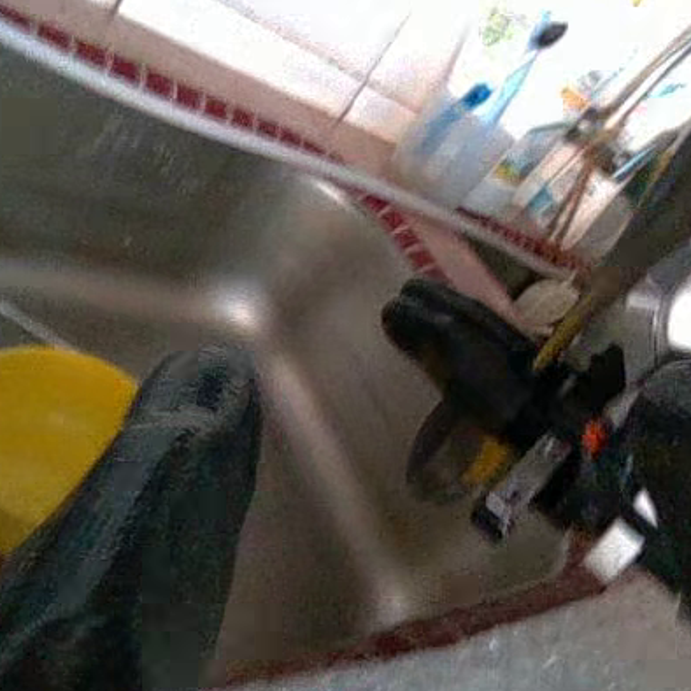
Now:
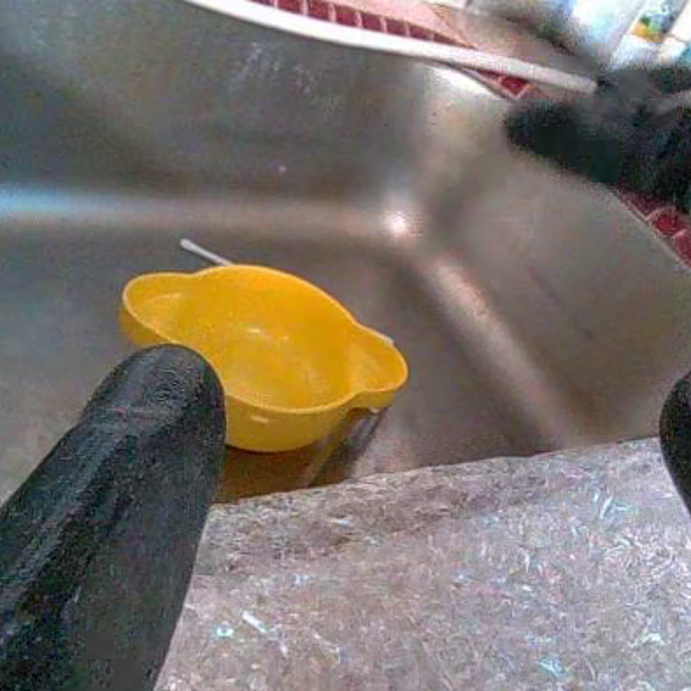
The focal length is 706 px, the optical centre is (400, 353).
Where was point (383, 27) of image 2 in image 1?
[253, 126]
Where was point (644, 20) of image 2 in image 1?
[505, 164]
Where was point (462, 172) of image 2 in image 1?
[313, 276]
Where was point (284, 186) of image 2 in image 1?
[124, 260]
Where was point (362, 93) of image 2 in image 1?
[221, 184]
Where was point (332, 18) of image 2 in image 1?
[202, 107]
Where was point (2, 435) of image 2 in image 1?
out of view
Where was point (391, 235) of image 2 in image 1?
[234, 323]
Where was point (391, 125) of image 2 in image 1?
[248, 219]
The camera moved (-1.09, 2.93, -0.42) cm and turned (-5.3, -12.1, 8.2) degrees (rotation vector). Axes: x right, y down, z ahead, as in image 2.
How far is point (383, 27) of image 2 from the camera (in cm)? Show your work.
Same point in image 1: (253, 126)
Lens distortion: small
Corrected for the turn = (253, 126) rotated by (5.3, 12.1, -8.2) degrees = (366, 72)
Disparity in y = 72 - 27 = 45 px
Pixels from centre = 72 - 353 = -281 px
Depth = (focal length × move down - pixels from centre × move ahead) / disparity = (706 × 2.93 - (-281) × (-0.42)) / 45 = (2068.58 - 118.02) / 45 = 1950.56 / 45 = 43.3 cm
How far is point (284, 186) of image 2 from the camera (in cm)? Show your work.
Same point in image 1: (124, 260)
Lens distortion: small
Corrected for the turn = (124, 260) rotated by (5.3, 12.1, -8.2) degrees = (268, 229)
Disparity in y = 229 - 186 = 43 px
Pixels from centre = 229 - 353 = -124 px
Depth = (focal length × move down - pixels from centre × move ahead) / disparity = (706 × 2.93 - (-124) × (-0.42)) / 43 = (2068.58 - 52.08) / 43 = 2016.5 / 43 = 46.9 cm
